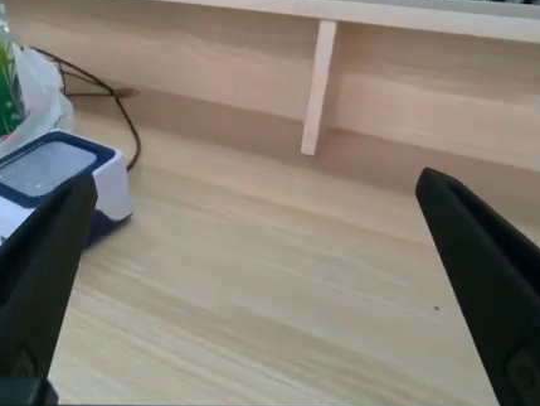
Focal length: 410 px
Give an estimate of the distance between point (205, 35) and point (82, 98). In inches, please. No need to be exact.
9 inches.
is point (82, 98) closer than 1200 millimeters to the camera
Yep.
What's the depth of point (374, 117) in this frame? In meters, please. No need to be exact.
0.58 meters.
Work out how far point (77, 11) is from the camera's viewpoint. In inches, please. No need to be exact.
27 inches.
